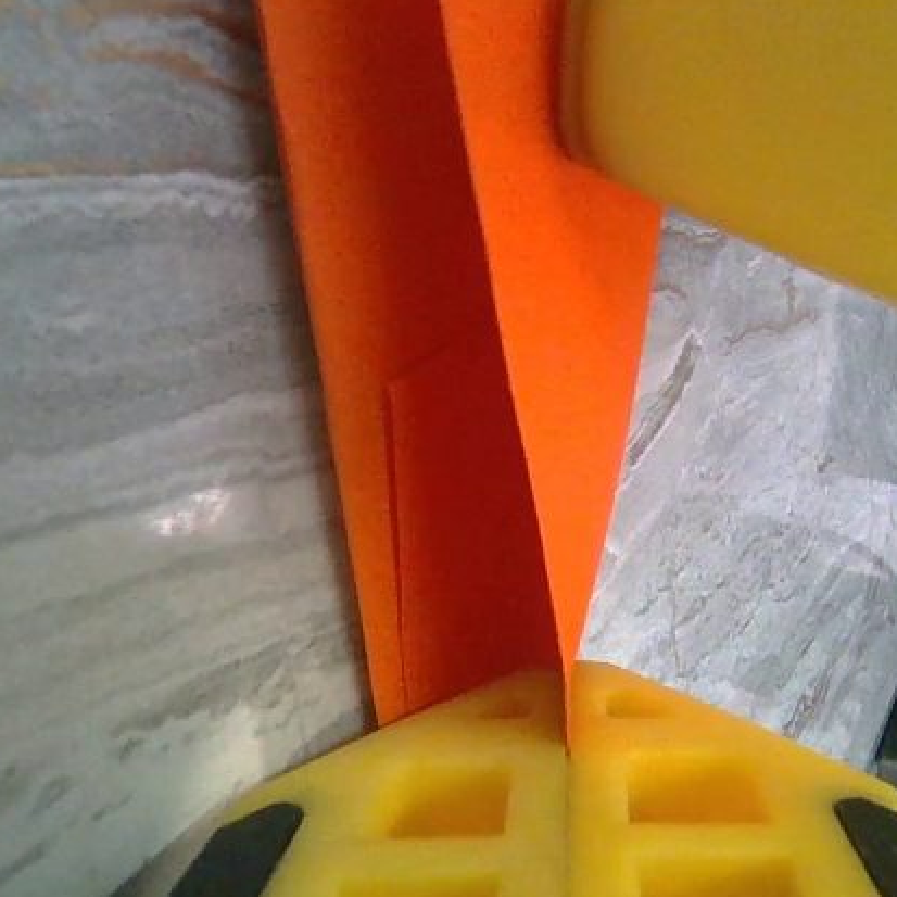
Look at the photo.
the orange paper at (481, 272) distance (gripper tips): 5.0 centimetres
